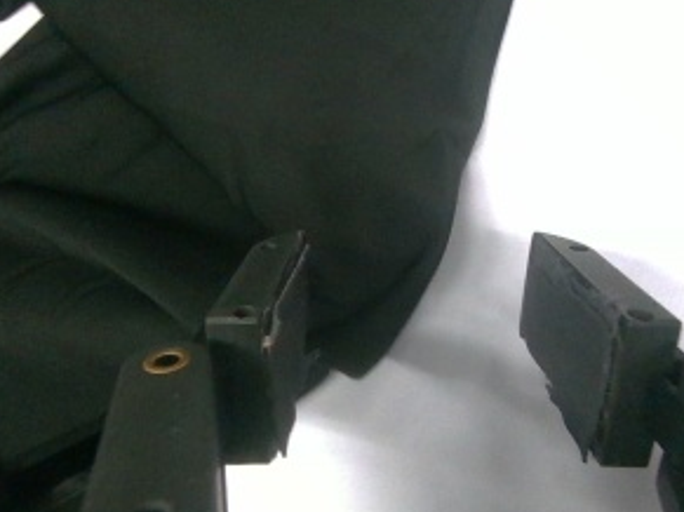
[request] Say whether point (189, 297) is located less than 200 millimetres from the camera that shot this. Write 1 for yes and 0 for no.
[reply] 1
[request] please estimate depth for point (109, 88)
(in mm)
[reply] Looking through the camera, point (109, 88) is about 192 millimetres away.
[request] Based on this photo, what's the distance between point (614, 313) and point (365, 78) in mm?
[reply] The Euclidean distance from point (614, 313) to point (365, 78) measures 108 millimetres.
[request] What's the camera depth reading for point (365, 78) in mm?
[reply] Measured from the camera, point (365, 78) is 154 millimetres away.
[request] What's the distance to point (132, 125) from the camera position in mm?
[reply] Point (132, 125) lies at roughly 185 millimetres from the camera.
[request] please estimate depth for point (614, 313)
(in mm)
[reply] The camera is separated from point (614, 313) by 72 millimetres.
